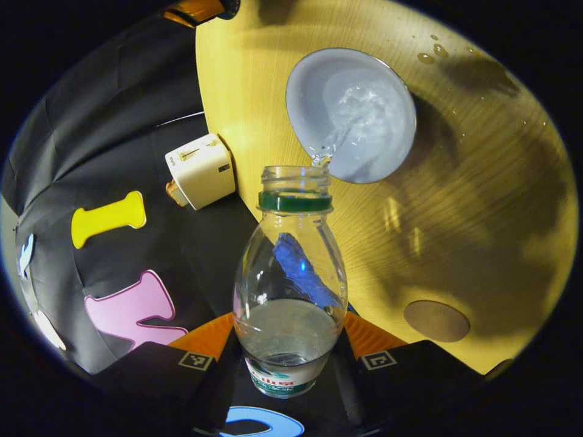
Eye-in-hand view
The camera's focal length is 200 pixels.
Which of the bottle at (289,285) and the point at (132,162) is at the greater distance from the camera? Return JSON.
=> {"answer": "point at (132,162)"}
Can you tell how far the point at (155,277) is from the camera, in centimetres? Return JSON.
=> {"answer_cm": 38.3}
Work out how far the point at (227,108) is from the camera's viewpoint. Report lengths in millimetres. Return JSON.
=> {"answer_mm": 343}
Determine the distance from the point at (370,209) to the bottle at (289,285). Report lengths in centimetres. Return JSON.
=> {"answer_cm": 14.2}
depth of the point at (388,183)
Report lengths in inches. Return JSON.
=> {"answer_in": 5.9}
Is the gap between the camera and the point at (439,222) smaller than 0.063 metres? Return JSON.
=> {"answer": false}
